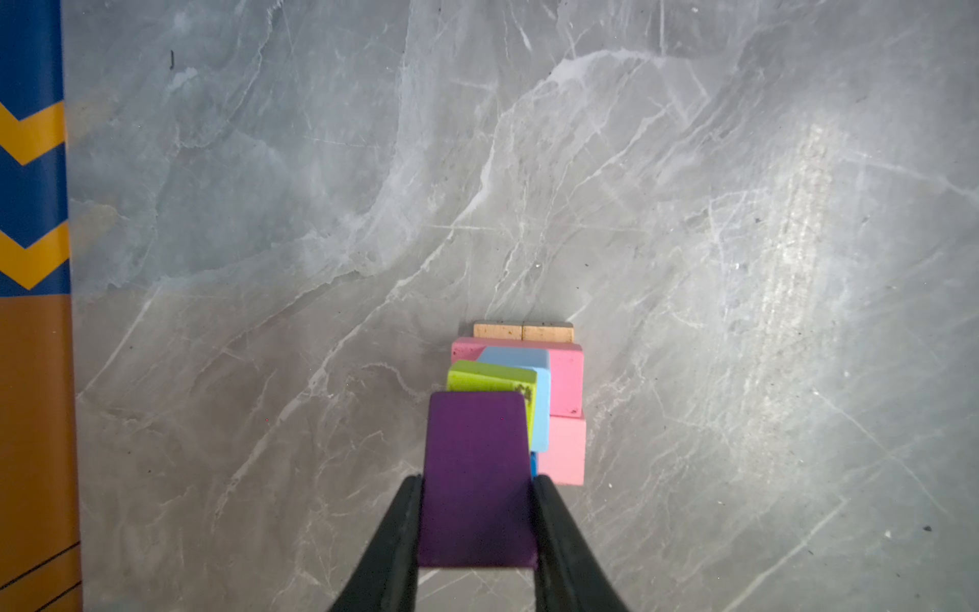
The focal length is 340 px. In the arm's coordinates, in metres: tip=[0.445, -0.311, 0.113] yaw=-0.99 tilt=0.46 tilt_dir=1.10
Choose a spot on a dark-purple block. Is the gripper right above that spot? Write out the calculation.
Dark-purple block: pixel (477, 532)
Going straight down, the gripper lands at: (474, 499)
Error right in the picture ≈ 0.003 m
Error up in the picture ≈ -0.002 m
Picture right, in the arm's axes = (cos(yaw), sin(yaw)) = (cos(-0.99), sin(-0.99)) = (0.549, -0.836)
Picture up, in the arm's axes = (-sin(yaw), cos(yaw)) = (0.836, 0.549)
Move = error right × picture right + error up × picture up = 0.003 × (0.549, -0.836) + (-0.002) × (0.836, 0.549) = (0.000, -0.004) m
New position = tip + move = (0.445, -0.311) + (0.000, -0.004) = (0.445, -0.315) m
Distance to move = √(0.000² + (-0.004)²) = 0.004 m
Lined up (within 0.02 m)? 0.004 < 0.02, so yes
